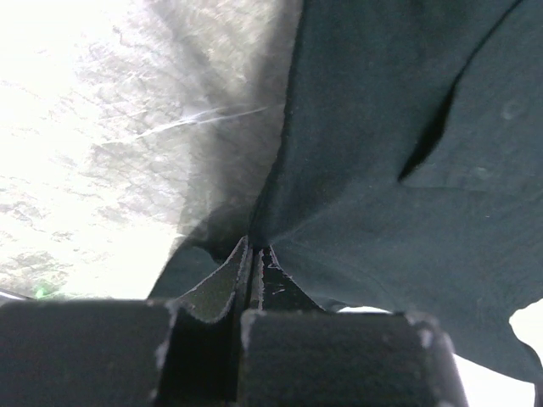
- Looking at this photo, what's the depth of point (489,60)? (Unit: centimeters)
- About 18.5cm
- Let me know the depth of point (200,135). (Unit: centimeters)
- About 17.4cm
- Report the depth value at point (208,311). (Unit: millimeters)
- About 71mm
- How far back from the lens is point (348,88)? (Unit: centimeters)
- About 17.9cm
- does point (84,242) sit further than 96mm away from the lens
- Yep
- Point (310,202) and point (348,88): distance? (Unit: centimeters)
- About 7.4cm
